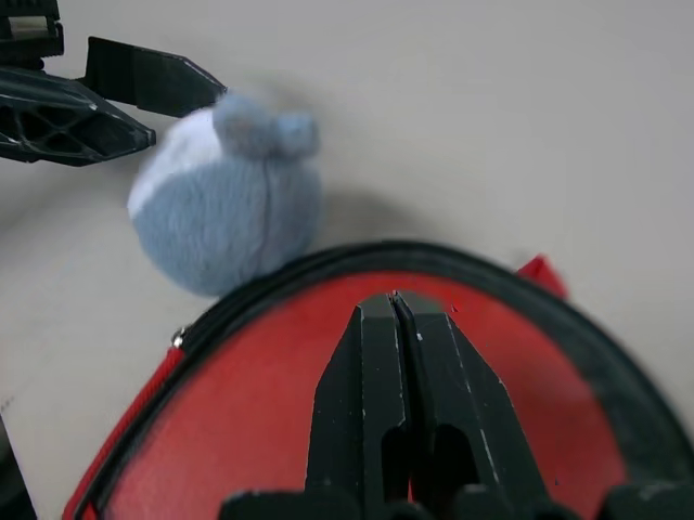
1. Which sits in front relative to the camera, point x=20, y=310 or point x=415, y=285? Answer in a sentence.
Of point x=20, y=310 and point x=415, y=285, nearest the camera position is point x=415, y=285.
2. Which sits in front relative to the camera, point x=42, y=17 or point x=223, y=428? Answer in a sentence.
Of point x=42, y=17 and point x=223, y=428, nearest the camera position is point x=223, y=428.
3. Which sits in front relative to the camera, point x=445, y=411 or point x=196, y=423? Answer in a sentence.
Of point x=445, y=411 and point x=196, y=423, nearest the camera position is point x=445, y=411.
